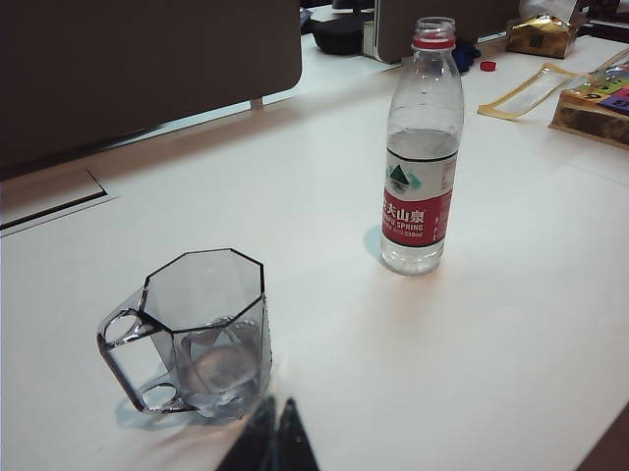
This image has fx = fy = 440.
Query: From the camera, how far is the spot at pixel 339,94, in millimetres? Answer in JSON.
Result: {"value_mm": 883}
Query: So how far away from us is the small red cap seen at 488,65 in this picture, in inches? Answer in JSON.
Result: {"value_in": 38.9}
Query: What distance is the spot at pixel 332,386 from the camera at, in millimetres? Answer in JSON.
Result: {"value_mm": 343}
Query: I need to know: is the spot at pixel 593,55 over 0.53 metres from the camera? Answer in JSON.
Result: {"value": true}
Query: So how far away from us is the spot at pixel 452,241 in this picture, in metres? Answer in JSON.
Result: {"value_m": 0.488}
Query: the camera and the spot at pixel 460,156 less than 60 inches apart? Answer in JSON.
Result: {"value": true}
